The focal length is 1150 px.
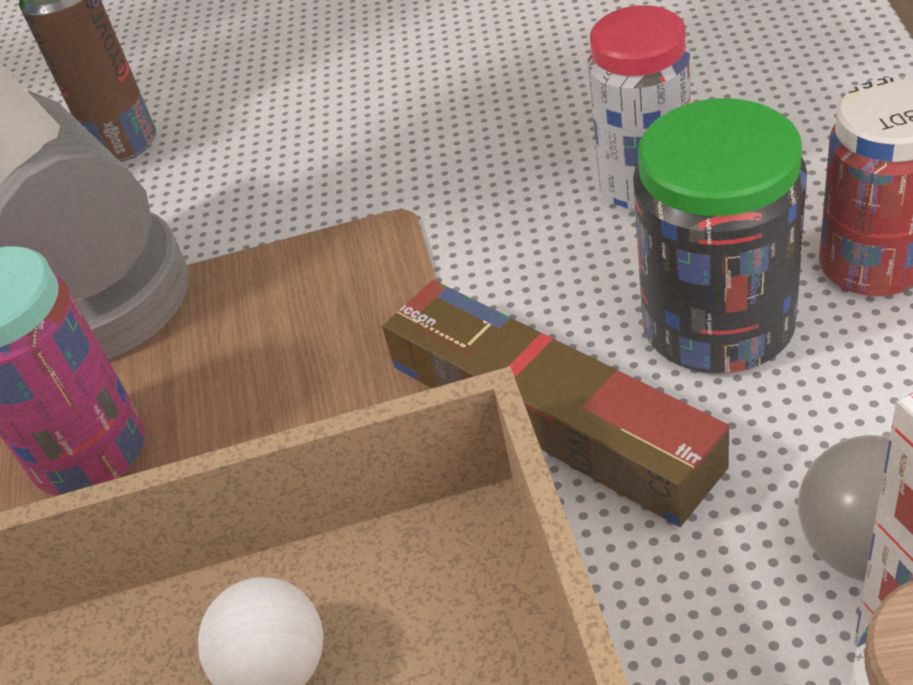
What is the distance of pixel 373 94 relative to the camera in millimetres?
883

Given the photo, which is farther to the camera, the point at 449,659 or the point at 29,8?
the point at 29,8

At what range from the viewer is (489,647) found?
54.1 cm

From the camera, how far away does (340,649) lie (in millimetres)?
553

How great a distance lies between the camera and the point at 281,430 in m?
0.659

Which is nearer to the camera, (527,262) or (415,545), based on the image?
(415,545)

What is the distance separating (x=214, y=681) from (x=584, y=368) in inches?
9.45

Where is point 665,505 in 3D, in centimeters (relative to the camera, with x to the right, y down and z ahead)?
(10.3, 8.0, 56.6)

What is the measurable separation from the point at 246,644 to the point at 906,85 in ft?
1.426

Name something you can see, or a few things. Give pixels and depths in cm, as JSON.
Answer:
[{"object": "jar", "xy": [719, 233], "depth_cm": 55.8}, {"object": "ball", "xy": [260, 635], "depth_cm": 50.4}]

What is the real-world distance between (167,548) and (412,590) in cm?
12.6

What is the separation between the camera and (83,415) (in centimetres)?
60.9

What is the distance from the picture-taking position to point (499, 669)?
532 millimetres

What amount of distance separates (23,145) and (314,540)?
0.271 metres

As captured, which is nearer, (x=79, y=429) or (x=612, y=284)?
(x=79, y=429)

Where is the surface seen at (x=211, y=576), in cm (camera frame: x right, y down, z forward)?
(-12.6, 12.0, 59.4)

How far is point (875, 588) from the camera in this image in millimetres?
474

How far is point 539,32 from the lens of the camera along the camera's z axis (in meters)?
0.904
